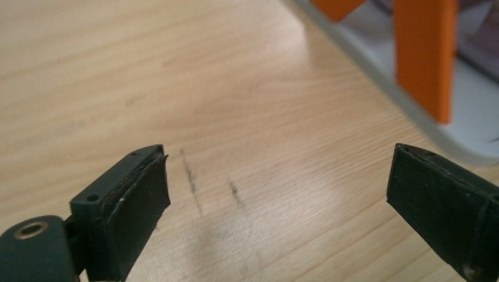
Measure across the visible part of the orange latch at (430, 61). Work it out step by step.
True size ≈ 3.0 cm
Edges: (396, 61), (453, 61)
Apparent size = 453 - 396 = 57 px
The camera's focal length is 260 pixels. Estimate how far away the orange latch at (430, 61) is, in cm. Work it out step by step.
Distance = focal length * true size / apparent size = 260 * 3.0 / 57 = 13.7 cm
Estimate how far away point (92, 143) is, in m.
0.163
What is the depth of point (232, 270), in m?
0.124
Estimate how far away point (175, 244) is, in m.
0.131
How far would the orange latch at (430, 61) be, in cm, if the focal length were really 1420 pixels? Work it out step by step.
Distance = focal length * true size / apparent size = 1420 * 3.0 / 57 = 74.7 cm
